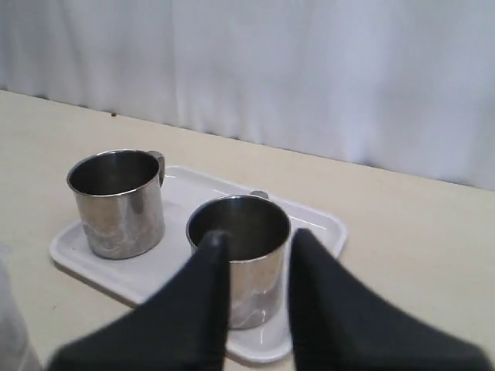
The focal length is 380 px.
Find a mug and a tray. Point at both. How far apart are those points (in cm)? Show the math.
Mug: pixel (116, 185), depth ≈ 40.5 cm
Tray: pixel (133, 278), depth ≈ 36.0 cm
Gap across the image ≈ 9.2 cm
Depth gap = 40.5 − 36.0 = 4.5 cm
Distance = √(gap across the image² + depth gap²) = √(9.2² + 4.5²) = 10.2 cm
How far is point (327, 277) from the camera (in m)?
0.08
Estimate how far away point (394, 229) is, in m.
0.44
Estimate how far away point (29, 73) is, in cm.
74.1
